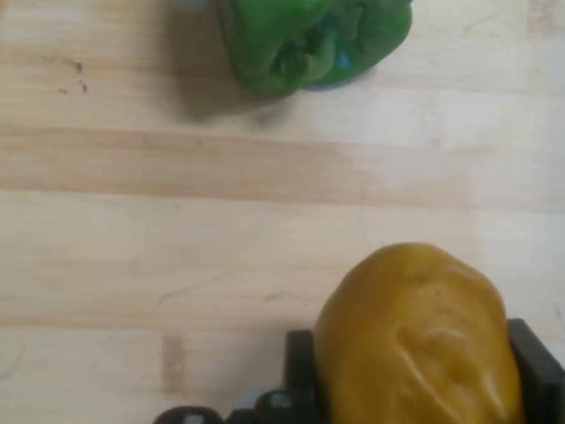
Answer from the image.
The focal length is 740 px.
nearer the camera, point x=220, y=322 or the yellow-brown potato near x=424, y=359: The yellow-brown potato near x=424, y=359.
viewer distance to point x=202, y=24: 0.287 meters.
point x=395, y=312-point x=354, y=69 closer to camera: Point x=395, y=312.
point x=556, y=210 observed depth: 0.280 meters.
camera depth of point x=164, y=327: 0.252 meters.
